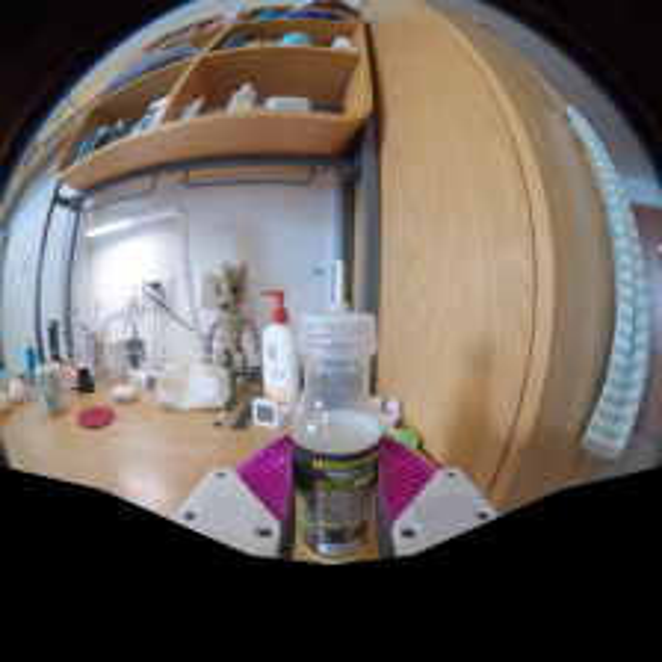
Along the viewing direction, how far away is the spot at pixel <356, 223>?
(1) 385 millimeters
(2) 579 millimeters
2
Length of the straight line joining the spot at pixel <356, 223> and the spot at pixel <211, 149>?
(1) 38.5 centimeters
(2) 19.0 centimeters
1
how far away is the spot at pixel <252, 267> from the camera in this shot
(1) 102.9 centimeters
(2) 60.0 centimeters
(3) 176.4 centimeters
2
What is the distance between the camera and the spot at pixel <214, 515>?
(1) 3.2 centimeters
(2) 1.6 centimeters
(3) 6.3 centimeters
3
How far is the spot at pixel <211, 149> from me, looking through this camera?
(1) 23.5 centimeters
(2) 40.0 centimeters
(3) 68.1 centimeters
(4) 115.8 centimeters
2
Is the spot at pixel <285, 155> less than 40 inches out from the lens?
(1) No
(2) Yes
2
